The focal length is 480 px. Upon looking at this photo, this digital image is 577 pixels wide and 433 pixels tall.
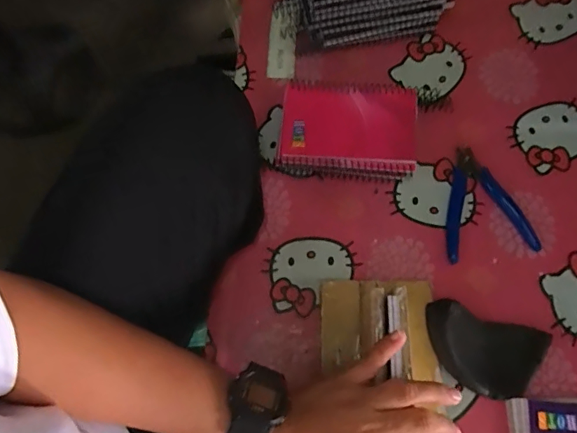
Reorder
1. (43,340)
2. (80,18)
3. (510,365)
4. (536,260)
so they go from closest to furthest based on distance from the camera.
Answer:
1. (43,340)
2. (510,365)
3. (536,260)
4. (80,18)

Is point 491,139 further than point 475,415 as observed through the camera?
Yes

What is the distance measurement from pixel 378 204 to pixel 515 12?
0.949ft

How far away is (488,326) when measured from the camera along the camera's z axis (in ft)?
1.413

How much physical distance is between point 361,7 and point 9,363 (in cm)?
43.9

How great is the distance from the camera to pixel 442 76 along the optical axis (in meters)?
0.531

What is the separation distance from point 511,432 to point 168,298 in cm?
30.6

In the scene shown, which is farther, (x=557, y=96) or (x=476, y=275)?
(x=557, y=96)

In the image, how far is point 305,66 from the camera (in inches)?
21.22

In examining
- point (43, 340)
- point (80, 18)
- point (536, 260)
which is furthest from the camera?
point (80, 18)

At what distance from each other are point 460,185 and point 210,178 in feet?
0.862

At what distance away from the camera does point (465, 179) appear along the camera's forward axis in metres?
0.490

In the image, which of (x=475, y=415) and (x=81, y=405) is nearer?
(x=81, y=405)

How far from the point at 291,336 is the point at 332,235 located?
10.5cm

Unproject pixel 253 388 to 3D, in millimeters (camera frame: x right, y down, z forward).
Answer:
(-25, 120, 336)

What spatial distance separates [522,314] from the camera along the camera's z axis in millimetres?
442

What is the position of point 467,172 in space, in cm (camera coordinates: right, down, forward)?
(18.2, -4.5, 49.1)

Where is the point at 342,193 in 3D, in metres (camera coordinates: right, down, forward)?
(0.054, -0.024, 0.489)

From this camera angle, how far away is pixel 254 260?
47.4 centimetres

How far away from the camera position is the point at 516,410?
40.7cm

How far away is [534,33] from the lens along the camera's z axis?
1.793 feet

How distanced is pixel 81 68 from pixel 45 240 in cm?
135.3

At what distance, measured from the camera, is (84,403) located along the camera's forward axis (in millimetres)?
315
